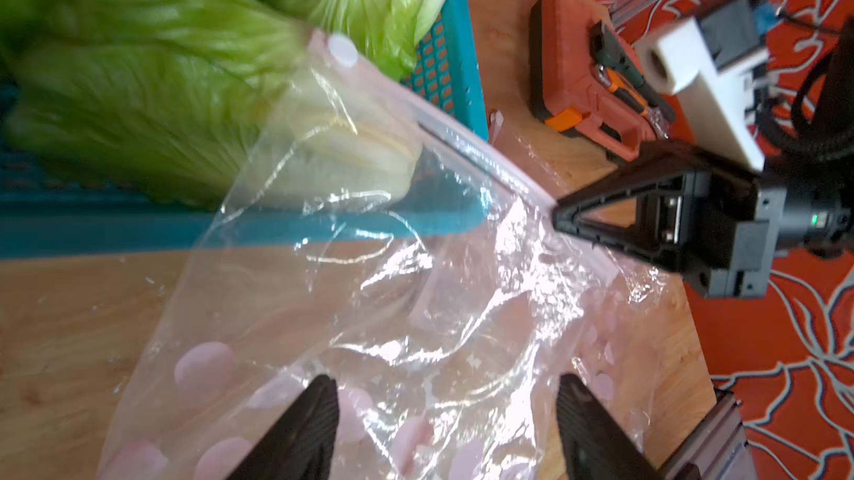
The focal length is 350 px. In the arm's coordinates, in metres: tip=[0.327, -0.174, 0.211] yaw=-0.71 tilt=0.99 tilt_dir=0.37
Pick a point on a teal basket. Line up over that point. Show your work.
Teal basket: at (103, 220)
Going straight down, the gripper lands at: (283, 355)
Gap right in the picture: about -0.092 m
Gap up in the picture: about 0.050 m
Picture right, in the arm's axes = (cos(yaw), sin(yaw)) = (cos(-0.71), sin(-0.71)) = (0.758, -0.652)
Picture up, in the arm's axes = (-sin(yaw), cos(yaw)) = (0.652, 0.758)
Move = gap right * picture right + gap up * picture up = -0.092 * (0.758, -0.652) + 0.050 * (0.652, 0.758) = (-0.037, 0.098) m
New position = tip + move = (0.327, -0.174) + (-0.037, 0.098) = (0.290, -0.076) m
Length of the move = sqrt((-0.037)^2 + 0.098^2) = 0.105 m
Already lined up (within 0.02 m)? 0.105 >= 0.02, so no
